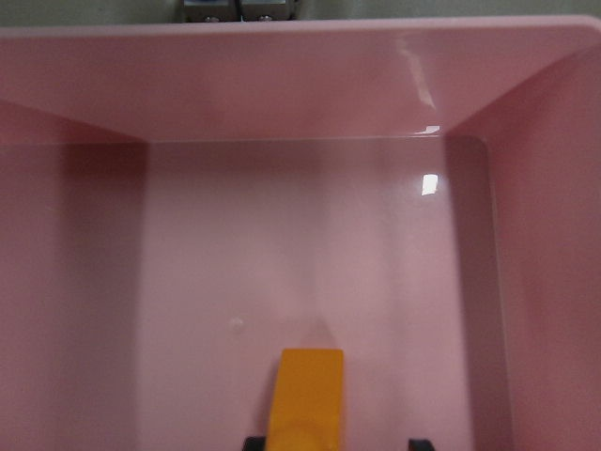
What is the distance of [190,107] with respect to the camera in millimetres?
226

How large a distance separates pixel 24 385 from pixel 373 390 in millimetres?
193

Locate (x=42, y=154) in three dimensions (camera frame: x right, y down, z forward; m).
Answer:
(-0.157, -0.042, 0.263)

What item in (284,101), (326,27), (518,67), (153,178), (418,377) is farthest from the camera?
(153,178)

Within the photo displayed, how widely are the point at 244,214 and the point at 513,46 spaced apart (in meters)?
0.159

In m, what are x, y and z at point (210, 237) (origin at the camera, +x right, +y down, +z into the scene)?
(-0.053, 0.008, 0.254)

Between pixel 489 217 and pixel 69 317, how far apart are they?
0.249 meters

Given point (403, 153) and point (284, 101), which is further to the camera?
point (403, 153)

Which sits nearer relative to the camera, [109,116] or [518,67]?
[518,67]

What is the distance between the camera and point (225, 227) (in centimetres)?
25.5

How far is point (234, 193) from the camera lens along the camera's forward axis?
25.9cm

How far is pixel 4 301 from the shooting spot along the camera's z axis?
24.8cm

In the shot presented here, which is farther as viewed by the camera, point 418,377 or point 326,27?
point 418,377

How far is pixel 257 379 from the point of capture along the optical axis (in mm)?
240

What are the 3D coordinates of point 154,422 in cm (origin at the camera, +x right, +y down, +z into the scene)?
(-8.0, 10.8, 23.6)

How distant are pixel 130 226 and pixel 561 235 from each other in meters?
0.225

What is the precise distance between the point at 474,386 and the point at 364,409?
0.203 ft

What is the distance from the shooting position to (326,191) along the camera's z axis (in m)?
0.258

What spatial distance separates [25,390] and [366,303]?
195 millimetres

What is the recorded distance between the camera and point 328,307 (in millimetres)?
246

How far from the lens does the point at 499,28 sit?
168 mm

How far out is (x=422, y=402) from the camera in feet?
0.779

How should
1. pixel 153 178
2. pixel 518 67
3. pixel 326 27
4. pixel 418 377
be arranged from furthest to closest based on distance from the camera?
pixel 153 178, pixel 418 377, pixel 518 67, pixel 326 27
